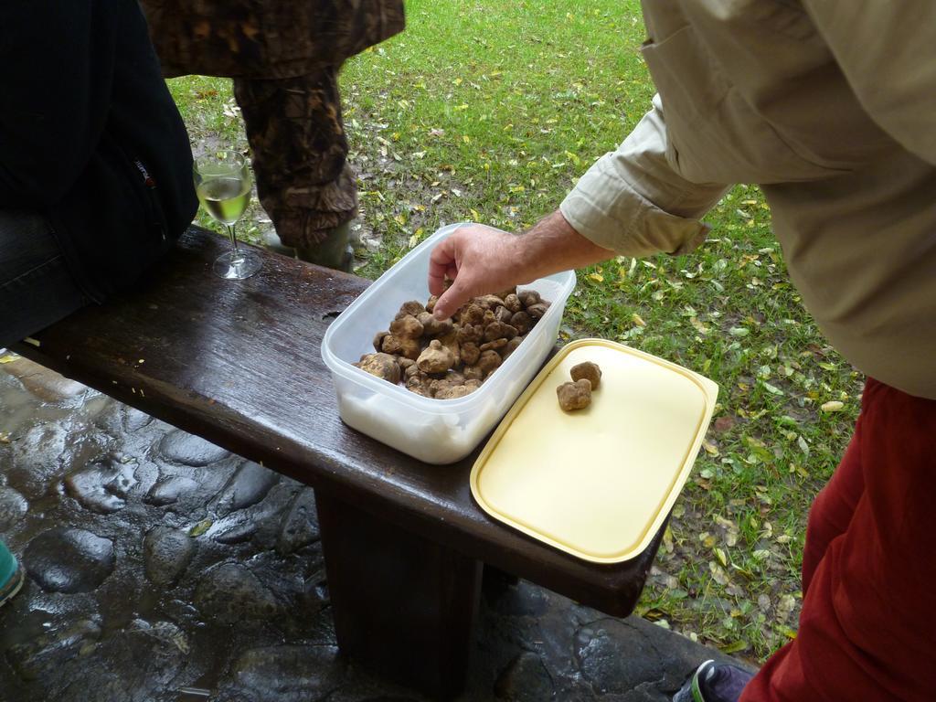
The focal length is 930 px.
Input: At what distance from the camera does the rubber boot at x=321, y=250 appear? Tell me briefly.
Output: 1.739 metres.
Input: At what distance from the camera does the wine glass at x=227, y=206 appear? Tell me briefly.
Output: 1.154 metres.
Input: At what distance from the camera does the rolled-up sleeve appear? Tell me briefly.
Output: 0.894 metres.
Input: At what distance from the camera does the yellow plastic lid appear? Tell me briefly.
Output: 0.924 metres.
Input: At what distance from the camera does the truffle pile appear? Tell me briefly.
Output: 0.998 metres.
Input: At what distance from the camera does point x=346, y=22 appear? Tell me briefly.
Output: 1.409 metres.
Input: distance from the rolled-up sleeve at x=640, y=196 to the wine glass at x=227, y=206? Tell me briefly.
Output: Roughly 0.534 metres.
